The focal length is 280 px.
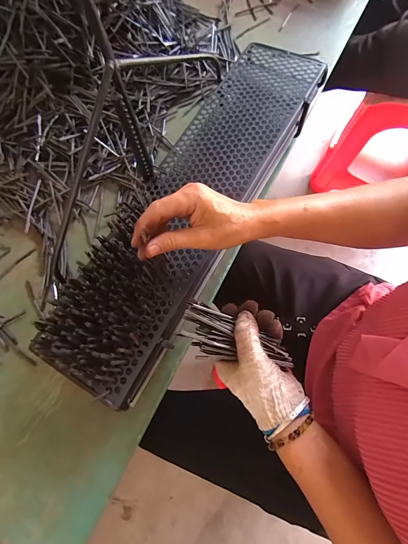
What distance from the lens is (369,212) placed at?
306mm

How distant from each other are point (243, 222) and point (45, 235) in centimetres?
36.7

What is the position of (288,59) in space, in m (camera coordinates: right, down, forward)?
(0.144, -0.364, 0.481)

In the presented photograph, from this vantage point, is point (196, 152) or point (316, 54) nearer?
point (196, 152)

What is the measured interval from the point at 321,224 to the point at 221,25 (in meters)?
0.590

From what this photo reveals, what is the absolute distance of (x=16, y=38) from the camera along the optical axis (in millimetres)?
495

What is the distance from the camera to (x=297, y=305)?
1.498ft

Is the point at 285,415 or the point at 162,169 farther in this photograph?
the point at 162,169

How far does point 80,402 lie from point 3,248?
0.969 feet

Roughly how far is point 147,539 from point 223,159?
42.42 inches

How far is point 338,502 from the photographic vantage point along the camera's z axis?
253 millimetres

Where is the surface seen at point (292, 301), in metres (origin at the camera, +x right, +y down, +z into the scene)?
(0.145, 0.048, 0.461)

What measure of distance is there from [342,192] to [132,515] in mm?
1062

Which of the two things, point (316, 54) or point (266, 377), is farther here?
point (316, 54)

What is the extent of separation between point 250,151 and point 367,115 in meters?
0.646

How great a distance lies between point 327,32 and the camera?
63.2cm

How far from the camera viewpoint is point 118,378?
1.100 feet

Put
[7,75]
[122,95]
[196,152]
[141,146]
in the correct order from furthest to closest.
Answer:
[7,75] → [196,152] → [141,146] → [122,95]

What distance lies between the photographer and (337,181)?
1063 mm

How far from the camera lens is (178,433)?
0.529 meters

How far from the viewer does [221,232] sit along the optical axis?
0.926 ft

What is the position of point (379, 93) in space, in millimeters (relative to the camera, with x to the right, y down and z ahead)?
(478, -487, 767)

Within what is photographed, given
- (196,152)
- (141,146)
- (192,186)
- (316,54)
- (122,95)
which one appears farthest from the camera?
(316,54)
